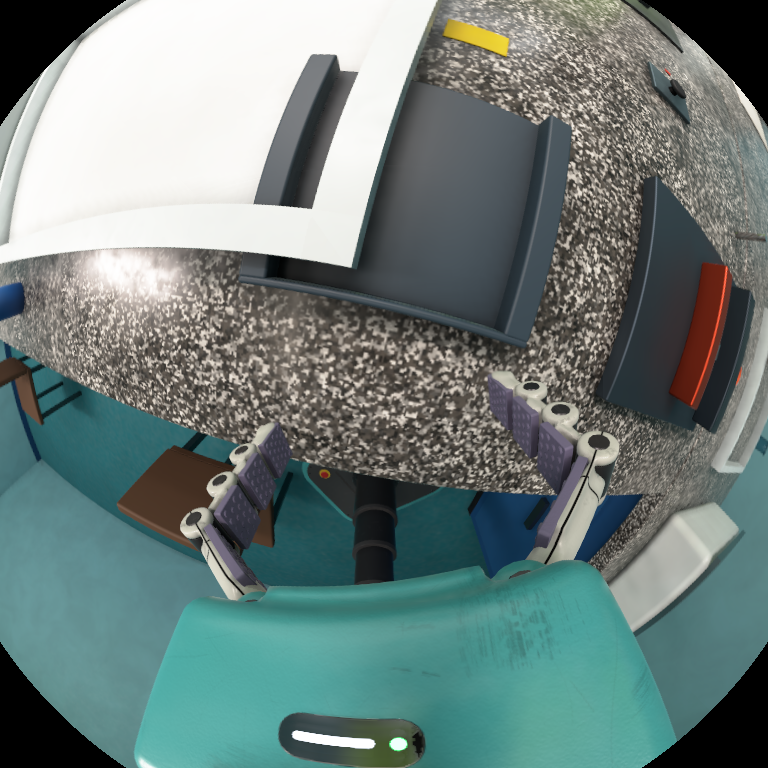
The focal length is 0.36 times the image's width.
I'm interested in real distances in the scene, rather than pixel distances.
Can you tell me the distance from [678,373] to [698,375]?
0.115ft

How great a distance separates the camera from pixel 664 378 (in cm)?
23.4

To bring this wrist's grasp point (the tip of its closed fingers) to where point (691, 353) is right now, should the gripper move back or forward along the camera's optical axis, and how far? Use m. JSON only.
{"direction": "forward", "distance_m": 0.054}

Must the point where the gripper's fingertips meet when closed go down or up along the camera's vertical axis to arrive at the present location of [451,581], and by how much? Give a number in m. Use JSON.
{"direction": "down", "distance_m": 0.017}

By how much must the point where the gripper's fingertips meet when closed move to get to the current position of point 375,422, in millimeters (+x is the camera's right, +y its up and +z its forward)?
(-9, -20, 127)

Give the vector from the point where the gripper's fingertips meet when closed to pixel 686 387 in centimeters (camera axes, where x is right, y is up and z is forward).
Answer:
(39.4, 1.3, 6.0)

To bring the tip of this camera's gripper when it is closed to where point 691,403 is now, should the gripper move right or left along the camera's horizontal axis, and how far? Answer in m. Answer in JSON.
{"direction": "right", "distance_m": 0.391}

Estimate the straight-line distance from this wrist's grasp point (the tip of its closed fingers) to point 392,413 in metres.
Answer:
0.12

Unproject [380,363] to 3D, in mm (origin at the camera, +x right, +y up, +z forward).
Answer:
(-3, 19, 253)

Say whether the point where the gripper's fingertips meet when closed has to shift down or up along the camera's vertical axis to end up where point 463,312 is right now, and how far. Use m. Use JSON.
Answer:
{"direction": "up", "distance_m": 0.078}

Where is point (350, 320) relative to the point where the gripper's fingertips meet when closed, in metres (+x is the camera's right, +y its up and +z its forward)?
(-0.029, 0.073, 0.090)

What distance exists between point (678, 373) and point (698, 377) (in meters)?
0.04

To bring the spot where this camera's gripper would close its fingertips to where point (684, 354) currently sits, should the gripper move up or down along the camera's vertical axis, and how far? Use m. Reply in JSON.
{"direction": "up", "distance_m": 0.058}

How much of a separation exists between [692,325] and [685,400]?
10.2cm

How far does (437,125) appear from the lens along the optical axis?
162mm

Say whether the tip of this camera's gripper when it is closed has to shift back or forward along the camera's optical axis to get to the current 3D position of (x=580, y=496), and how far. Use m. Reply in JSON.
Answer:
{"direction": "back", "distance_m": 0.093}

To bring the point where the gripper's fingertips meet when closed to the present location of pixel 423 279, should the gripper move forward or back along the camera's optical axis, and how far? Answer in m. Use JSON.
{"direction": "forward", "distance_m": 0.066}

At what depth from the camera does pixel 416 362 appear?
0.25 meters

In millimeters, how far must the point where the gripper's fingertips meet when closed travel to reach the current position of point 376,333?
113

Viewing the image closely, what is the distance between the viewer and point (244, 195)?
0.622 ft
